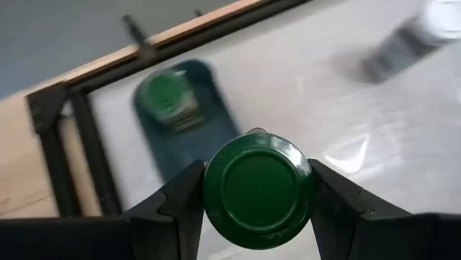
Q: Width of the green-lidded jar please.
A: 0.043 meters.
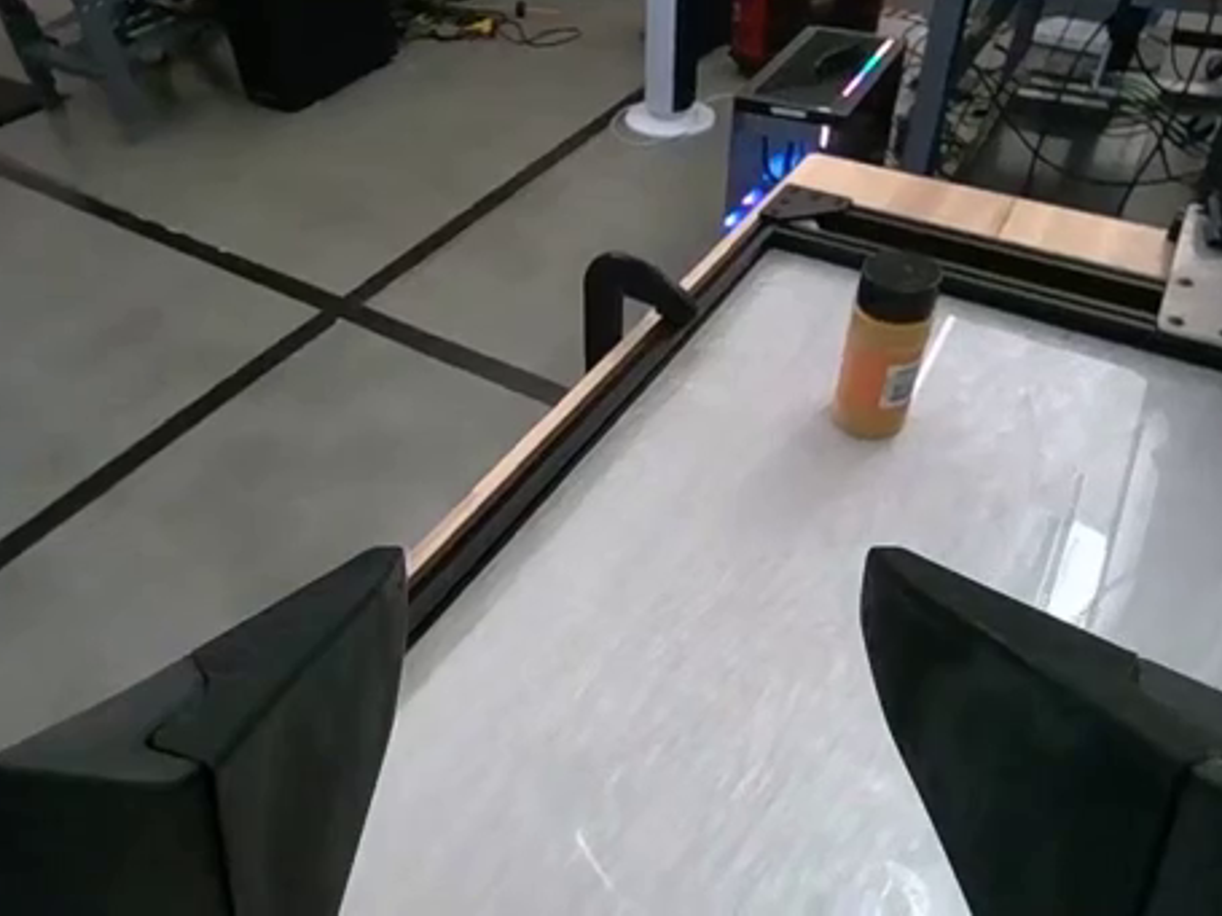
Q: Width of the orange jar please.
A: 0.047 meters.
